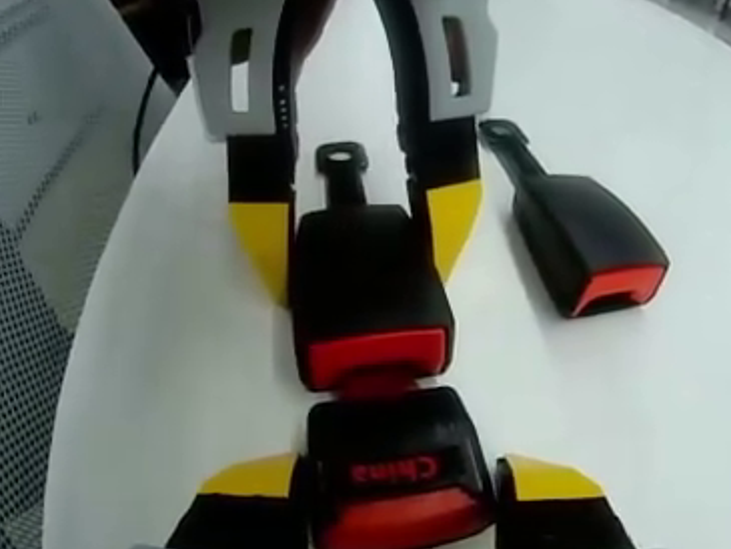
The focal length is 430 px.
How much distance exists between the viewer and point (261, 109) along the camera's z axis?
0.388 ft

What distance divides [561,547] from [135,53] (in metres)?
0.38

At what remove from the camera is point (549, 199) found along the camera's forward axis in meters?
0.18

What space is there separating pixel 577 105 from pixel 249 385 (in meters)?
0.33

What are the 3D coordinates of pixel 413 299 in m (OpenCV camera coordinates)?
(0.015, 0.008, 0.136)

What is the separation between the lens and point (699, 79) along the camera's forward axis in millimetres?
413

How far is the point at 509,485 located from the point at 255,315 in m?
0.12

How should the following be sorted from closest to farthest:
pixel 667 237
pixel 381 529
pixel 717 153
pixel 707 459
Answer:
1. pixel 381 529
2. pixel 707 459
3. pixel 667 237
4. pixel 717 153

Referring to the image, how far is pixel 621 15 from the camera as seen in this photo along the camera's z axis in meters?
0.62

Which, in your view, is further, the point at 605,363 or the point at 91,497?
the point at 605,363

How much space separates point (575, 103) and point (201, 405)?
34.9 cm

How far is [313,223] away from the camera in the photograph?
164 mm

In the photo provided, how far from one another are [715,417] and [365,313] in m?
0.16

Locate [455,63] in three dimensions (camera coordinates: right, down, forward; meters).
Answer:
(0.028, -0.068, 0.121)

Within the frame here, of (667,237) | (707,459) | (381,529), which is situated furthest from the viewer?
(667,237)

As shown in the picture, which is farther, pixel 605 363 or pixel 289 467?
pixel 605 363

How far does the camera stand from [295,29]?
12.2cm

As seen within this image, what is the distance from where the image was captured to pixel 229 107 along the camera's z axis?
0.383 feet

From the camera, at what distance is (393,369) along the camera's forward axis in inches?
5.29

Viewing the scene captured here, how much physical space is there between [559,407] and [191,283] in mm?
164

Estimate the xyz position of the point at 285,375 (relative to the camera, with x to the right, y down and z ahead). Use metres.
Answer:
(-0.030, 0.037, 0.153)

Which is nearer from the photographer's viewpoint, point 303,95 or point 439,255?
point 439,255

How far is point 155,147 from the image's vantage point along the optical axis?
26.1cm
